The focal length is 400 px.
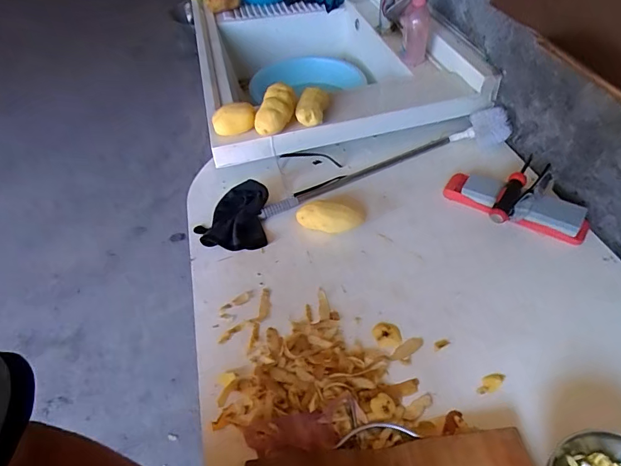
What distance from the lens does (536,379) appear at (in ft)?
1.798

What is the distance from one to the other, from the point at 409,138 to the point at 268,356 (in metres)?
0.590

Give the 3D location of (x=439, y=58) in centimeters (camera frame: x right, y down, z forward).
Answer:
(32.9, -44.6, 102.9)

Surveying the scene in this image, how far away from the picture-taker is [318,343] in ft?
1.985

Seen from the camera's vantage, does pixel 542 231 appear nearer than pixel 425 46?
Yes

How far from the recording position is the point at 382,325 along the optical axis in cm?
61.7

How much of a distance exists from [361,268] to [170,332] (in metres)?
1.125

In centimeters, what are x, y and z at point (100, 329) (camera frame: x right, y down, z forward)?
(-83.5, 38.3, 160.5)

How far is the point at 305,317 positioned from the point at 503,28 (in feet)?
2.261

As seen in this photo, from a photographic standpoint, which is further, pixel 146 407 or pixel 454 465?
pixel 146 407

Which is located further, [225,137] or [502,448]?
[225,137]

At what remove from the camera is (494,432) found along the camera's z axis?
0.489 metres

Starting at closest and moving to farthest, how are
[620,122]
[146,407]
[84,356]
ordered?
[620,122] < [146,407] < [84,356]

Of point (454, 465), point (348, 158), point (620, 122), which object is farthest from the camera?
point (348, 158)

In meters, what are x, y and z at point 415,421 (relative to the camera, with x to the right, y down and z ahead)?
(0.137, 0.245, 0.523)

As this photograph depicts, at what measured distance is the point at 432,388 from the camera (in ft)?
1.810

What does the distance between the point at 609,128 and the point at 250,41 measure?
1222 millimetres

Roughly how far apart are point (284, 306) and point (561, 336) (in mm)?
415

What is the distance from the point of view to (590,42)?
0.273m

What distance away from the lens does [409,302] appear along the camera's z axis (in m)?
0.647

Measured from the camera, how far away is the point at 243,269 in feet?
2.360

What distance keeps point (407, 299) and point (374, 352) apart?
0.367ft

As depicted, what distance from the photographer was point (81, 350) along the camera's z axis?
1.541 metres
